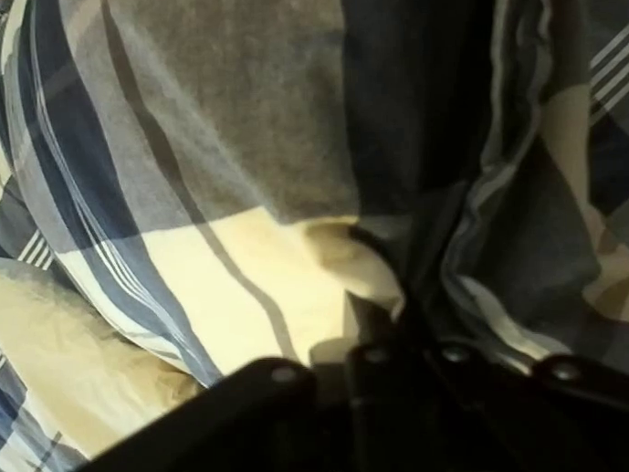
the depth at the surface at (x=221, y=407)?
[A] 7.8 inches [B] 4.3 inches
[B]

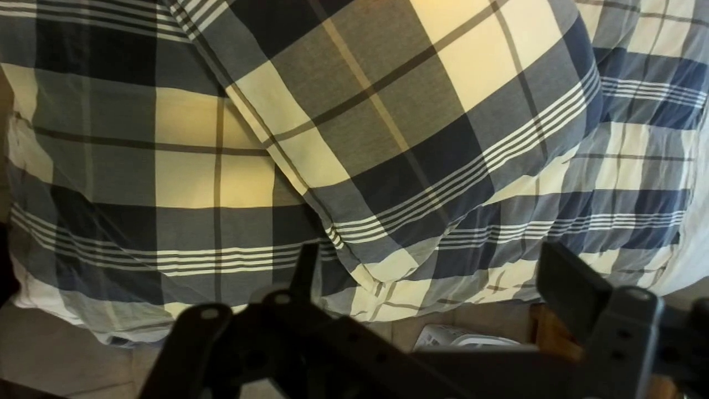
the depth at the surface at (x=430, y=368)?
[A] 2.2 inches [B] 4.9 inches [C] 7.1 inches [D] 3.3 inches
[D]

